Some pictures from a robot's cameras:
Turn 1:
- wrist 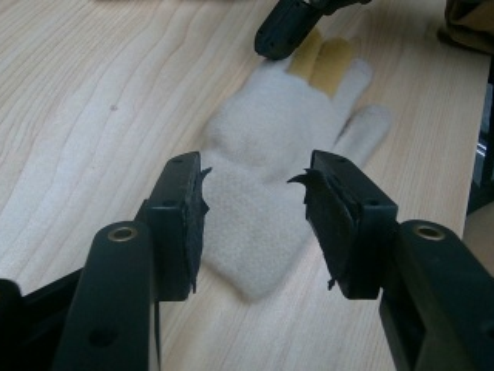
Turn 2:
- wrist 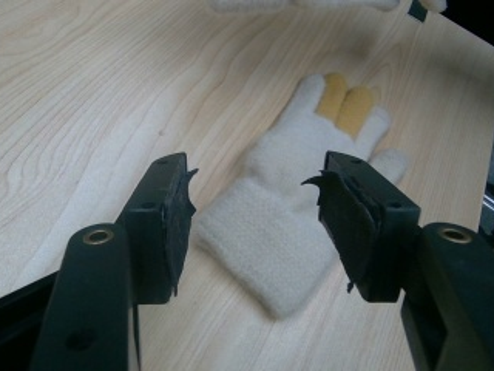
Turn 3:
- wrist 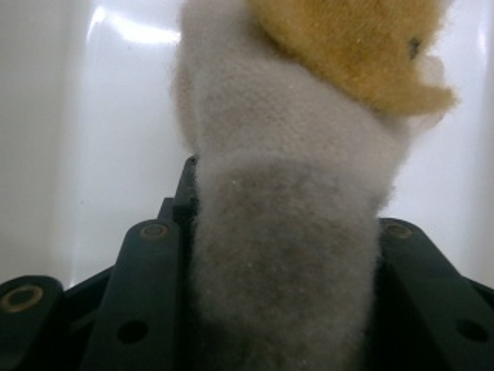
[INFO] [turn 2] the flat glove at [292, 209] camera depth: 8 inches
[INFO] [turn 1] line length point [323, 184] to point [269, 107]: 4 inches
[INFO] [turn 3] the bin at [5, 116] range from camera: 5 inches
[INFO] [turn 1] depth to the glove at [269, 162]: 7 inches
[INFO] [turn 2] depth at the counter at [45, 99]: 8 inches
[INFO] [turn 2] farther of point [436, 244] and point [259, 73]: point [259, 73]
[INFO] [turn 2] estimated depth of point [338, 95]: 11 inches
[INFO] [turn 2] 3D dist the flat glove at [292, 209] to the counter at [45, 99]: 7 inches
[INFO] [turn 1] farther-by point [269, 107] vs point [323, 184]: 4 inches
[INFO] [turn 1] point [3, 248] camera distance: 6 inches
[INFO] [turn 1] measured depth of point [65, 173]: 7 inches
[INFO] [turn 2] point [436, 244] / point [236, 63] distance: 9 inches
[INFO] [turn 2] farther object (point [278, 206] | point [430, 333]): point [278, 206]
